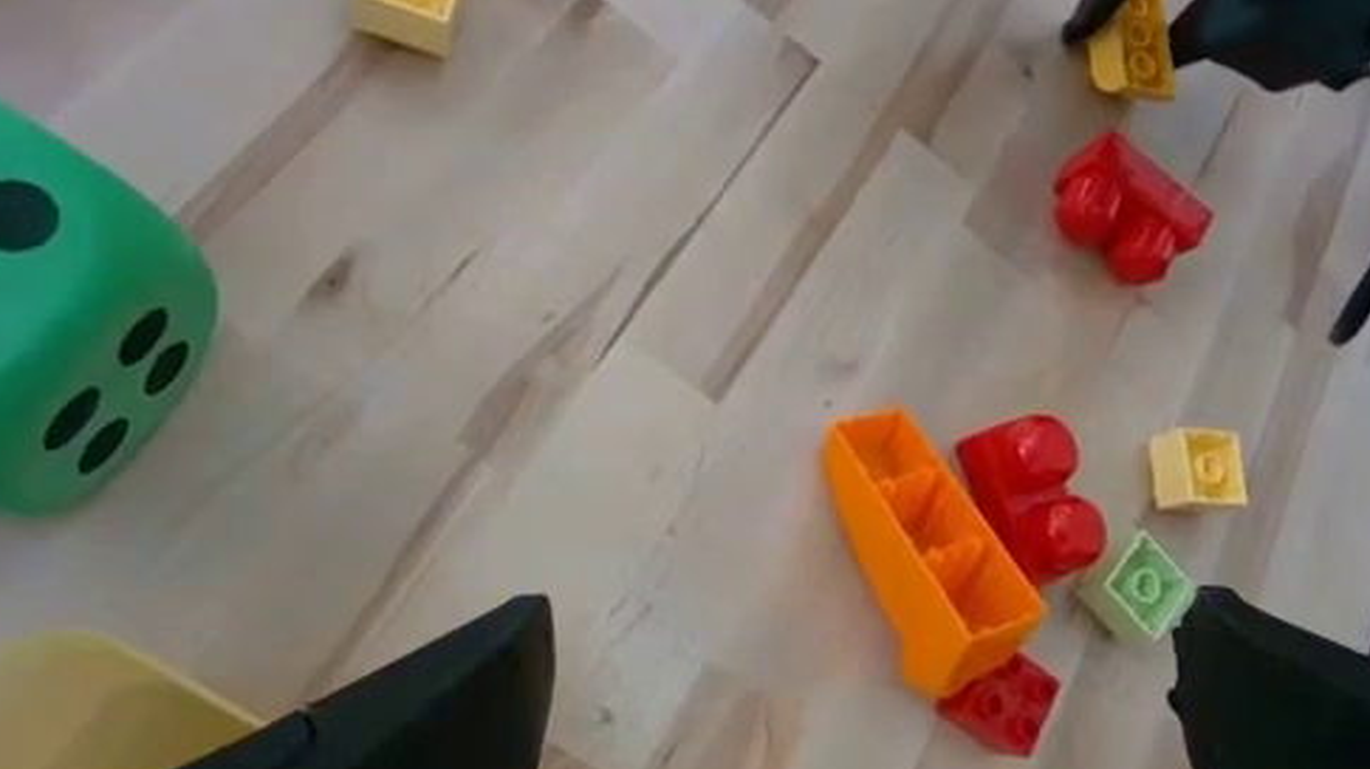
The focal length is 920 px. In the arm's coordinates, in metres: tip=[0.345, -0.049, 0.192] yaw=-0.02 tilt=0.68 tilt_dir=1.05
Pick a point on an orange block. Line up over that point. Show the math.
Orange block: pixel (953, 589)
Where the gripper would land: (579, 665)
Offset right in the picture ≈ 0.115 m
Offset up in the picture ≈ 0.025 m
Picture right, in the arm's axes = (cos(yaw), sin(yaw)) = (cos(-0.02), sin(-0.02)) = (1.000, -0.020)
Picture up, in the arm's axes = (-sin(yaw), cos(yaw)) = (0.020, 1.000)
Move = offset right × picture right + offset up × picture up = 0.115 × (1.000, -0.020) + 0.025 × (0.020, 1.000) = (0.116, 0.023) m
Goal = tip + move = (0.345, -0.049) + (0.116, 0.023) = (0.461, -0.026) m
Length of the move = √(0.116² + 0.023²) = 0.118 m
Already lined up (within 0.02 m)? 0.118 ≥ 0.02, so no
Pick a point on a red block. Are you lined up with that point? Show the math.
Red block: pixel (1004, 702)
Where the gripper would land: (579, 665)
Offset right in the picture ≈ 0.146 m
Offset up in the picture ≈ -0.012 m
Picture right, in the arm's axes = (cos(yaw), sin(yaw)) = (cos(-0.02), sin(-0.02)) = (1.000, -0.020)
Picture up, in the arm's axes = (-sin(yaw), cos(yaw)) = (0.020, 1.000)
Move = offset right × picture right + offset up × picture up = 0.146 × (1.000, -0.020) + (-0.012) × (0.020, 1.000) = (0.146, -0.015) m
Goal = tip + move = (0.345, -0.049) + (0.146, -0.015) = (0.491, -0.064) m
Length of the move = √(0.146² + (-0.015)²) = 0.147 m
Lined up (within 0.02 m)? 0.147 ≥ 0.02, so no
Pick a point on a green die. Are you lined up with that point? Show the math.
Green die: pixel (38, 278)
Where the gripper would land: (579, 665)
Offset right in the picture ≈ -0.134 m
Offset up in the picture ≈ 0.078 m
Picture right, in the arm's axes = (cos(yaw), sin(yaw)) = (cos(-0.02), sin(-0.02)) = (1.000, -0.020)
Picture up, in the arm's axes = (-sin(yaw), cos(yaw)) = (0.020, 1.000)
Move = offset right × picture right + offset up × picture up = -0.134 × (1.000, -0.020) + 0.078 × (0.020, 1.000) = (-0.132, 0.081) m
Goal = tip + move = (0.345, -0.049) + (-0.132, 0.081) = (0.213, 0.032) m
Length of the move = √((-0.132)² + 0.081²) = 0.155 m
Lined up (within 0.02 m)? 0.155 ≥ 0.02, so no
